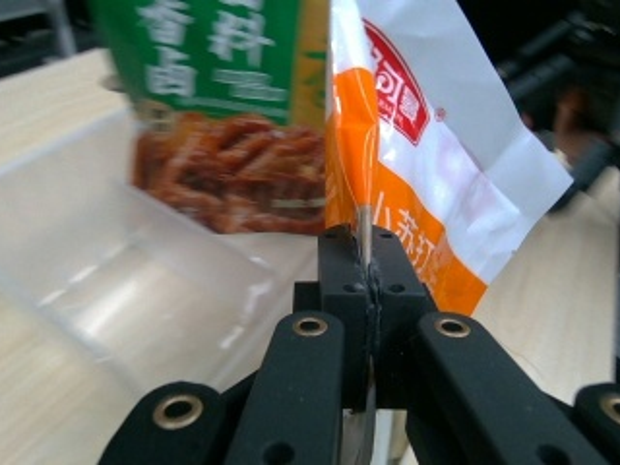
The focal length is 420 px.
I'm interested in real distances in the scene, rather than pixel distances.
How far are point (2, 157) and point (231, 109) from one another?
23.8 cm

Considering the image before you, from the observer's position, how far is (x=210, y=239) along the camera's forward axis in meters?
0.239

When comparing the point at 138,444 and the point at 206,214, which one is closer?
the point at 138,444

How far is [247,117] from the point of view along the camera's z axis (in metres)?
0.247

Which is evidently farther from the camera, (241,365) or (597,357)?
(597,357)

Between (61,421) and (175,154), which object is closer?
(61,421)

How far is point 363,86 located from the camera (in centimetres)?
9.1

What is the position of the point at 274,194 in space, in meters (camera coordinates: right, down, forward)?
(-0.025, -0.026, 0.292)

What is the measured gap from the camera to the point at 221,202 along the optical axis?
0.292 meters

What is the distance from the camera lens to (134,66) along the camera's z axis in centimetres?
22.9

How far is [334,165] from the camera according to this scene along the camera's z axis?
3.75 inches

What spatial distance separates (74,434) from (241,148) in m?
0.179

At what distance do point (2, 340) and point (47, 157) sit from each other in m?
0.109

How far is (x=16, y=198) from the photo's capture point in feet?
0.718

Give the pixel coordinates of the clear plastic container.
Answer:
(90, 262)

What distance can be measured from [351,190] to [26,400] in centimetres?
22.5

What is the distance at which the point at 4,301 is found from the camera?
0.850 feet

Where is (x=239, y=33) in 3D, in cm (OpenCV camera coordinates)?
(-3.6, -10.2, 21.6)
